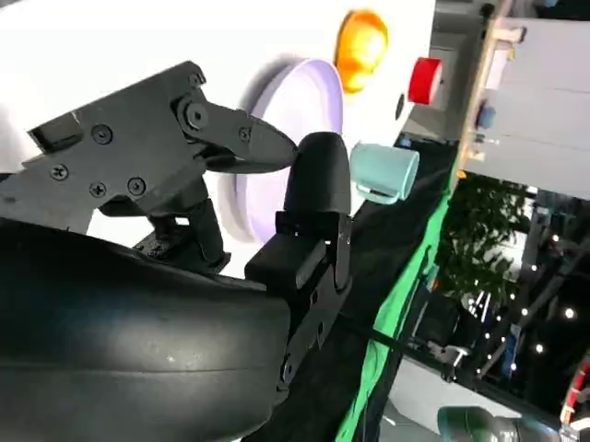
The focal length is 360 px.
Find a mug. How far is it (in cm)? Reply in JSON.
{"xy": [384, 174], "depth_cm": 55.9}
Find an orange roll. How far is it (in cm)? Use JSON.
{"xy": [361, 46], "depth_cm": 41.8}
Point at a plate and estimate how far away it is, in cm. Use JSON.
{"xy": [300, 106], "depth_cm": 38.4}
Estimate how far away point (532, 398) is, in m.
4.596
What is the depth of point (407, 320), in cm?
135.8
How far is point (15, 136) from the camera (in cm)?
16.6
